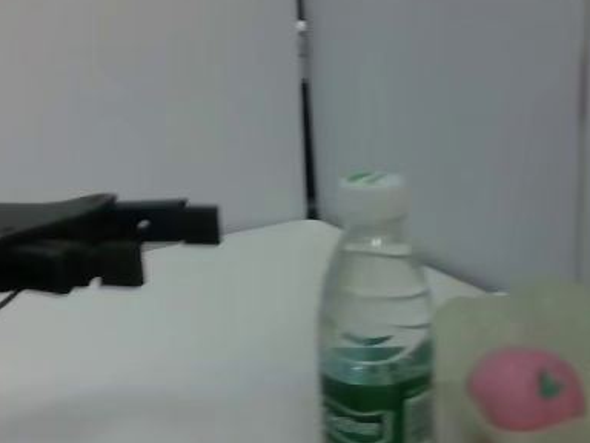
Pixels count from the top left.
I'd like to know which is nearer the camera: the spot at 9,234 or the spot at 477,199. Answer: The spot at 9,234.
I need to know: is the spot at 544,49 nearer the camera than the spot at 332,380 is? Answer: No.
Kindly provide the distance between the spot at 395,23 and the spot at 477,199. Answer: 0.180 metres.
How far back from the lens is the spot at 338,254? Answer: 0.462 metres.
